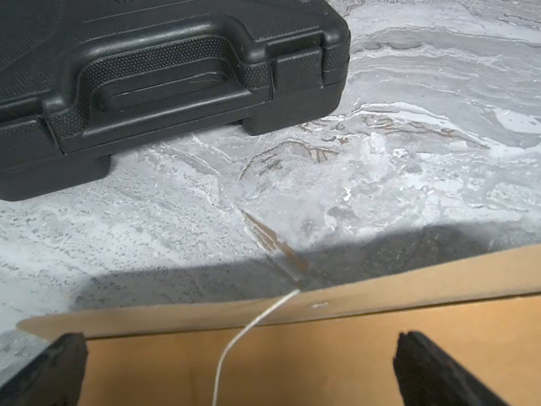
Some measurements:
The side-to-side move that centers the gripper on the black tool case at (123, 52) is 7.2 centimeters left.
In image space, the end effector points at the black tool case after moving up.
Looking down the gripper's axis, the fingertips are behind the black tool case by 13.9 centimeters.
